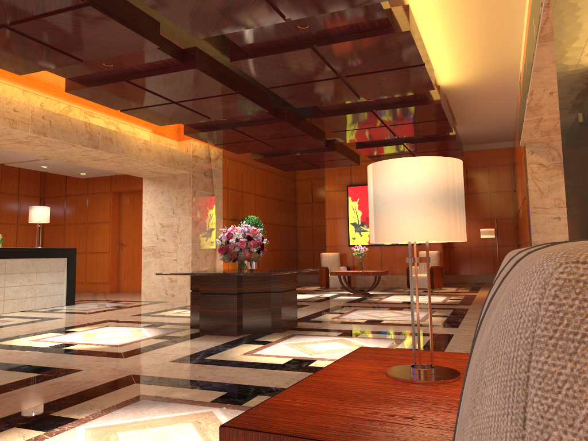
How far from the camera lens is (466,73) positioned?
30.6ft

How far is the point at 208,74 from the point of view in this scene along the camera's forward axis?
664 cm

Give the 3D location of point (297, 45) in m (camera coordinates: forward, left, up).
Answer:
(5.85, -0.04, 1.78)

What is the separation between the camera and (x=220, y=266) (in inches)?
473

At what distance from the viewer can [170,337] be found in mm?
5977

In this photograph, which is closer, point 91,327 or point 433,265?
point 91,327

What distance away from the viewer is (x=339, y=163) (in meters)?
13.3

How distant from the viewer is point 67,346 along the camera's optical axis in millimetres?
5519

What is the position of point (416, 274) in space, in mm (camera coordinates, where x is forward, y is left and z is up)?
(1760, -424, -256)

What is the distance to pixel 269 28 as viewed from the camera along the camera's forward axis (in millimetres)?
5492

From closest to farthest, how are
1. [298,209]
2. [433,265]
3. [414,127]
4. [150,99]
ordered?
[150,99], [414,127], [433,265], [298,209]

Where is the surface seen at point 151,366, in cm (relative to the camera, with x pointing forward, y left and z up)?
(446, 125, -146)

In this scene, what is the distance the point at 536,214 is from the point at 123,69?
677 cm

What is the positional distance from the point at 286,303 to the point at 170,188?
576 cm

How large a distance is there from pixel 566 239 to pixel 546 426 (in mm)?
9107

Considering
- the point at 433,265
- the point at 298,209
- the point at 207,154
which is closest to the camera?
the point at 207,154

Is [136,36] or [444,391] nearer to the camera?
[444,391]

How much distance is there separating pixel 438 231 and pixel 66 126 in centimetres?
755

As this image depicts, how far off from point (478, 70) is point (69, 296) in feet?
29.3

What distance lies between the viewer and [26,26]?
16.8ft

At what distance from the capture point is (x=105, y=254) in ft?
44.1

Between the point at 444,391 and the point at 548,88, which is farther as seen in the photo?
the point at 548,88

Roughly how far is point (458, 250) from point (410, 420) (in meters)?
14.9
